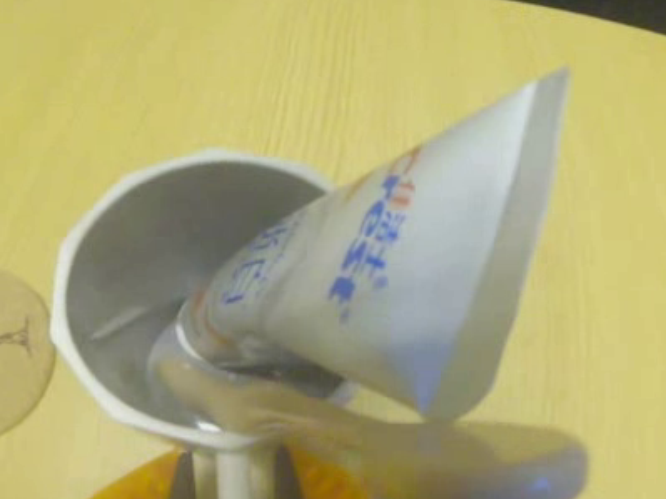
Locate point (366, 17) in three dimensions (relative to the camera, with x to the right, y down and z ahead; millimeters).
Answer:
(34, -208, 395)

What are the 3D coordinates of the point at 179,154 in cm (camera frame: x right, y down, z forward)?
(-9.3, -6.6, 31.3)

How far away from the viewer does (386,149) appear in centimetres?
31.8

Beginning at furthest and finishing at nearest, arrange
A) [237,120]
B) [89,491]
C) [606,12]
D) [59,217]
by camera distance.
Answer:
[606,12] > [237,120] > [59,217] > [89,491]

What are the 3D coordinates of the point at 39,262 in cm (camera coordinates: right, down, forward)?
(-16.4, 1.1, 27.0)

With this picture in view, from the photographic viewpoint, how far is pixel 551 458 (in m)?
0.222

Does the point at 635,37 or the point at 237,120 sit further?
the point at 635,37

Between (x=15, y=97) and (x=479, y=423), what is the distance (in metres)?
0.393

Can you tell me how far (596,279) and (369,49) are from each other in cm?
24.0

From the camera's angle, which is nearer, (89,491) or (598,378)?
(89,491)

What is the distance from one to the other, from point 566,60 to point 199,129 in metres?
0.289

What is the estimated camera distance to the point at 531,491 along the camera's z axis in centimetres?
21.3

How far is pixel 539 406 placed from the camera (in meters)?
0.236

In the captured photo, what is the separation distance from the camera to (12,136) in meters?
0.319

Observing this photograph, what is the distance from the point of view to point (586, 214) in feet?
0.971

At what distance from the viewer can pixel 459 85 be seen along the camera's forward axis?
35.2cm

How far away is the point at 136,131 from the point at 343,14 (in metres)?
0.203

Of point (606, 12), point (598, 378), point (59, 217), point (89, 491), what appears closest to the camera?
point (89, 491)

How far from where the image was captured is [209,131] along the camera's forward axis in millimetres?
324

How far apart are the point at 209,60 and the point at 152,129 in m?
0.083

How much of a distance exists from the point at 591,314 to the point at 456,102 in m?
0.177

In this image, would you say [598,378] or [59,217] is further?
[59,217]

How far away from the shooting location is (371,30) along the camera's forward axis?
0.384 meters
